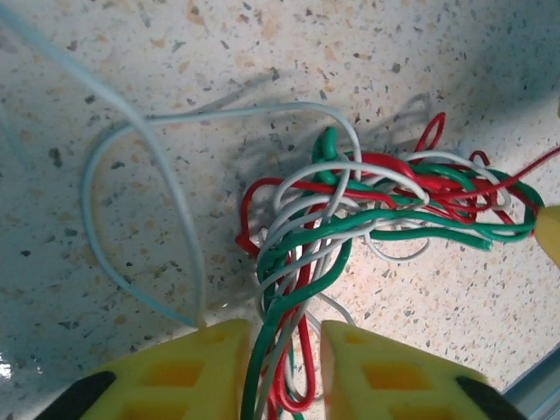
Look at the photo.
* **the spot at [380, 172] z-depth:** 96 mm.
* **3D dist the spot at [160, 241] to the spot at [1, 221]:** 35 mm.
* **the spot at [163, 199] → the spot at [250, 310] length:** 45 mm.
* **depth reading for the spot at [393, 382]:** 72 mm.
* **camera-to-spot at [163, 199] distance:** 92 mm.
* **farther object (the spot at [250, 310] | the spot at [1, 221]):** The spot at [250, 310].
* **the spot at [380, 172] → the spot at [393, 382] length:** 52 mm.
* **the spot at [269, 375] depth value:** 89 mm.
